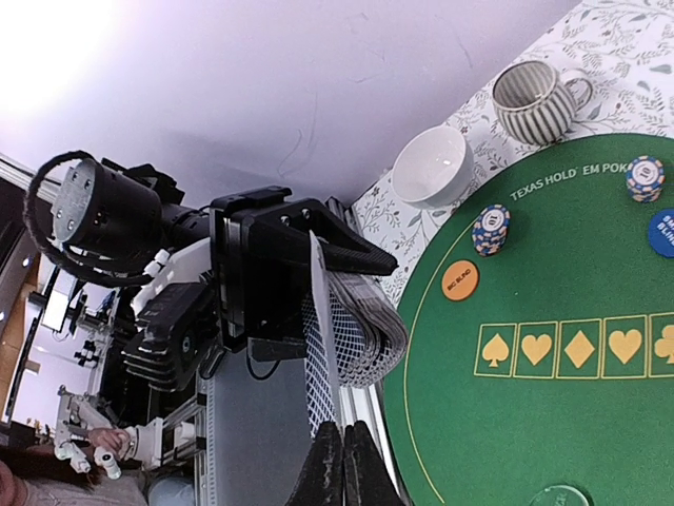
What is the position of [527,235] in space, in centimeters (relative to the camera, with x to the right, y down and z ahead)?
(20.9, -1.7, 36.2)

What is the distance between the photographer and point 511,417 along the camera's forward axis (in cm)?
29.4

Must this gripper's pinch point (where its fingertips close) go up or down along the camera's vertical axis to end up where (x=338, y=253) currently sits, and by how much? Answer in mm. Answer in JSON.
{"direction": "up", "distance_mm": 51}

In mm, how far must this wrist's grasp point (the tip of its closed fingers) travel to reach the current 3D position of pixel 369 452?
21

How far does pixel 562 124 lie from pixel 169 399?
11.028 ft

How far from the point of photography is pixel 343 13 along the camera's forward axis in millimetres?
461

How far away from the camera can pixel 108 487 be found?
27.40 inches

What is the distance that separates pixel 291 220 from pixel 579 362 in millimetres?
281

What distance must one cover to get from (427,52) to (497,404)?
0.522 meters

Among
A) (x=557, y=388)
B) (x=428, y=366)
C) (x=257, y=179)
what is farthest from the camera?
(x=257, y=179)

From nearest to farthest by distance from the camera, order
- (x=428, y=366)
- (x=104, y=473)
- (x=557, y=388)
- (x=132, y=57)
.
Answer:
(x=557, y=388)
(x=428, y=366)
(x=132, y=57)
(x=104, y=473)

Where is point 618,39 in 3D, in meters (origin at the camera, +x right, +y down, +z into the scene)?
(0.387, -0.292, 0.330)

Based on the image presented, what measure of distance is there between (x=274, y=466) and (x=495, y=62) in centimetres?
78.1

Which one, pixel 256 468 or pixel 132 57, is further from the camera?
pixel 256 468

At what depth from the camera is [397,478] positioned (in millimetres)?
353

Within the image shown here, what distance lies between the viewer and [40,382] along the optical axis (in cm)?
234.8

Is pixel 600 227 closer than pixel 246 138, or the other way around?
pixel 600 227

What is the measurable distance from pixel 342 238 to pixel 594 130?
0.351m

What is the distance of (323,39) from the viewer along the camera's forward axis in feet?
1.604

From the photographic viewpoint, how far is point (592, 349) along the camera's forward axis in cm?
26.2

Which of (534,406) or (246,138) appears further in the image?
(246,138)

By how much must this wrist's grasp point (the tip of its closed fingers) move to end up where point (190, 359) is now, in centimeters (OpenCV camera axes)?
(-6.9, -0.3, 5.7)

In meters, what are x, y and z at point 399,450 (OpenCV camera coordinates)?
(0.070, 0.230, 0.369)

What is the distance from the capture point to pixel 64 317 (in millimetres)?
2801

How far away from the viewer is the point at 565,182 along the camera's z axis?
0.345 m

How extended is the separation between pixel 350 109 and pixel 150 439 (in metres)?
1.008

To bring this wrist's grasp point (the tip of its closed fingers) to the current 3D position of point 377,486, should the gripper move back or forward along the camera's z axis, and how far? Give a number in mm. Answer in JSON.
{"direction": "back", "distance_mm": 32}
